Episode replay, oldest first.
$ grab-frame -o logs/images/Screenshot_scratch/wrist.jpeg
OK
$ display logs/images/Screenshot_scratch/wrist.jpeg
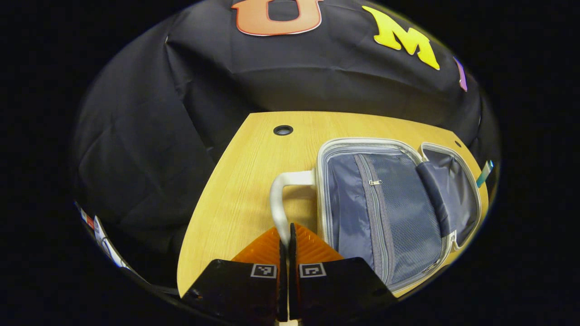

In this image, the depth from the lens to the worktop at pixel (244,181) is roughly 22.6 centimetres.
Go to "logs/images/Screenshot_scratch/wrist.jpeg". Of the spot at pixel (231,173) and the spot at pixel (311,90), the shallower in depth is the spot at pixel (231,173).
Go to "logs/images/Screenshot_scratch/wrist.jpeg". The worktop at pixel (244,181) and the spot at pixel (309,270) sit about 19.1 centimetres from each other.
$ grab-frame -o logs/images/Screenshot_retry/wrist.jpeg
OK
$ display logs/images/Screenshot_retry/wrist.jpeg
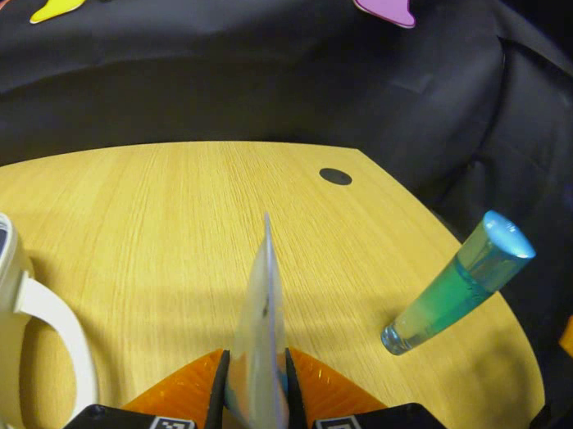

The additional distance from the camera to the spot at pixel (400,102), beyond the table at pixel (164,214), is 19.9 centimetres.
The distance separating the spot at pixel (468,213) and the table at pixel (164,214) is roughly 65.2 centimetres.
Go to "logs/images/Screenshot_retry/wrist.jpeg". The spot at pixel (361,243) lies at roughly 28.6 centimetres from the camera.
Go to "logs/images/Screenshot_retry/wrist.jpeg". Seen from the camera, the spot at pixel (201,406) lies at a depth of 7.0 centimetres.
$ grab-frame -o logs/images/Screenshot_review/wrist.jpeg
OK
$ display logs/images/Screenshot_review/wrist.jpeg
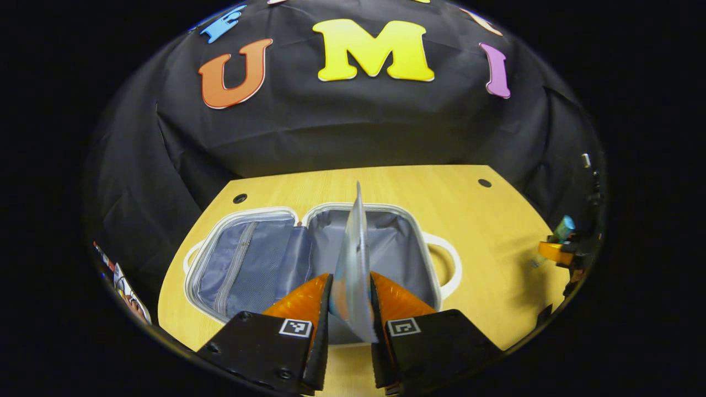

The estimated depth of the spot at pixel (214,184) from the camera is 58.5 centimetres.
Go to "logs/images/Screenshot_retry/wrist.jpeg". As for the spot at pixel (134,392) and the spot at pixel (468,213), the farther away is the spot at pixel (468,213).
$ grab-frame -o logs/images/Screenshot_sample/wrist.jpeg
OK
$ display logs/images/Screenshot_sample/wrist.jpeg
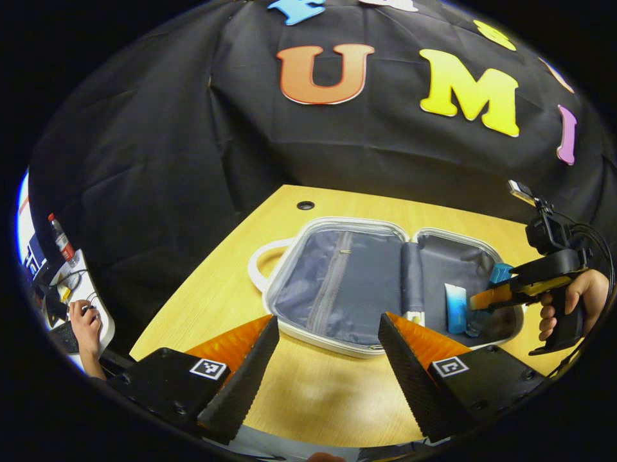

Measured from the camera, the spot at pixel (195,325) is 24.5 centimetres away.
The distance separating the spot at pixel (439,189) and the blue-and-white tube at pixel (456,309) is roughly 45.4 centimetres.
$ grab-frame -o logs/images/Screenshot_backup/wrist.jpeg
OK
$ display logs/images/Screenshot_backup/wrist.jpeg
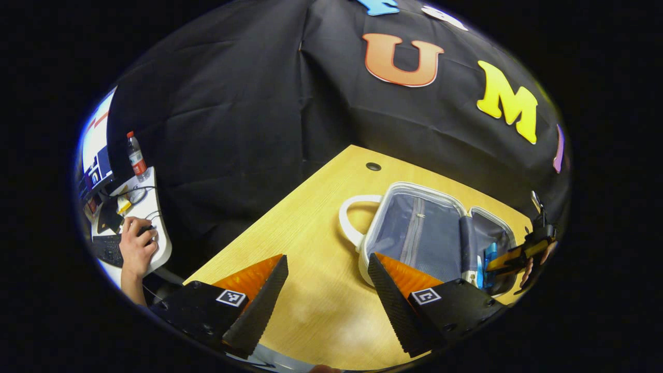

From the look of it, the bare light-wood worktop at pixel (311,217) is 29.6 centimetres from the camera.
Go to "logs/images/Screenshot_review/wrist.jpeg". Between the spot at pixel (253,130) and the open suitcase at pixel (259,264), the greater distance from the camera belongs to the spot at pixel (253,130).
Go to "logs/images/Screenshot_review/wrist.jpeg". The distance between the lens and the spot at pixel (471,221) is 36.2 centimetres.
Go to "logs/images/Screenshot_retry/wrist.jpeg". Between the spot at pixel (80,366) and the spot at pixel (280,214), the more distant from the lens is the spot at pixel (280,214).
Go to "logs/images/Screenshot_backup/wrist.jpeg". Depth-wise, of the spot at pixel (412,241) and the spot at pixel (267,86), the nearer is the spot at pixel (412,241).
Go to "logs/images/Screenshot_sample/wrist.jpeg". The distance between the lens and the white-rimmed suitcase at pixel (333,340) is 20.6 centimetres.
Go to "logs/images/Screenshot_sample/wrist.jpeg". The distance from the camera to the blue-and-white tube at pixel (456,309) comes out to 25.0 centimetres.
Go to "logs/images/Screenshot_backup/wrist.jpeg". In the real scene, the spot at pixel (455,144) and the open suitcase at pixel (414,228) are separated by 43.9 centimetres, point to point.
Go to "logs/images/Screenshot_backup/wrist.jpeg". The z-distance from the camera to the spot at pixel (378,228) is 23.5 centimetres.
